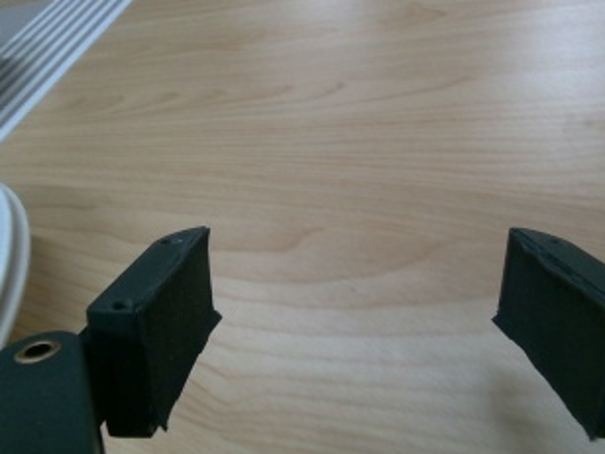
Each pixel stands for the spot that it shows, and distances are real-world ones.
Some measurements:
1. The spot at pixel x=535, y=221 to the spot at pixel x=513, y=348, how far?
~4.9 centimetres
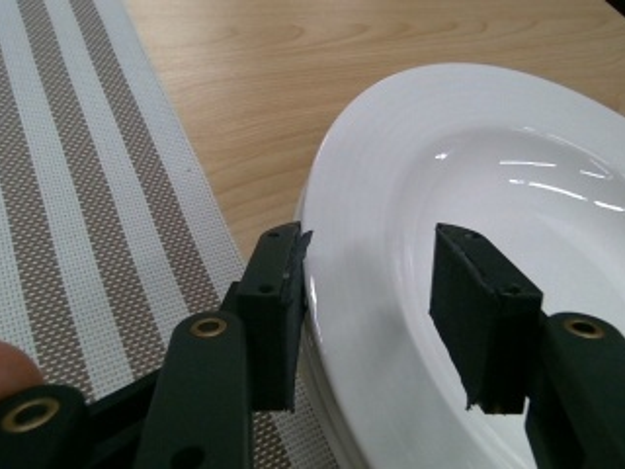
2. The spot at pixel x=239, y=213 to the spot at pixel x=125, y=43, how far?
~11.4 centimetres
